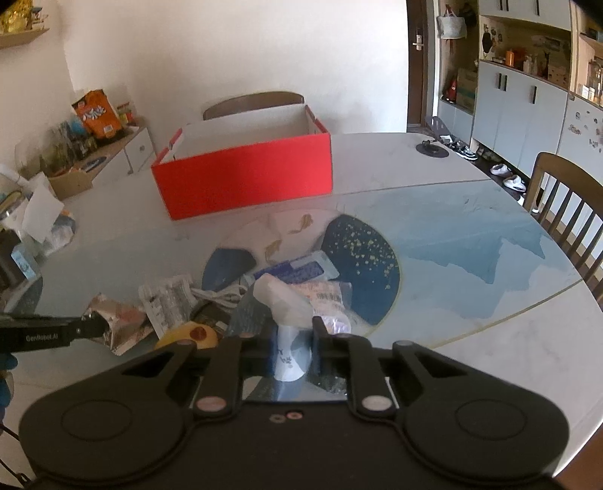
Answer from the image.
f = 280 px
Operator: Tell me the distance from the viewpoint to pixel (114, 167). [centimeters] Reply in plain English.
Robot: Depth: 80.1 centimeters.
Operator: What's the range from the camera to pixel (502, 154), in centimeters? Reply in plain English.
Robot: Roughly 182.5 centimeters from the viewpoint.
Operator: As seen in the photo, which lies farther from the camera: pixel (100, 154) or pixel (475, 128)? Reply in plain English.
Robot: Pixel (475, 128) lies farther out.
